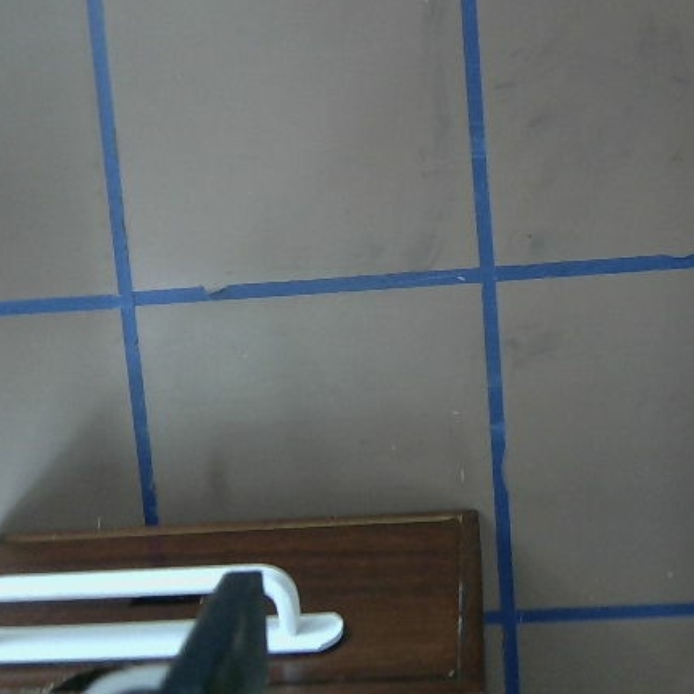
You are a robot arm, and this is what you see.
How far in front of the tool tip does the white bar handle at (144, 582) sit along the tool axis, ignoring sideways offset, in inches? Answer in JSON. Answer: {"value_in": 7.8}
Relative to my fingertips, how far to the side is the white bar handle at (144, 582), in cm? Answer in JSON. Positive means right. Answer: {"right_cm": -15.4}
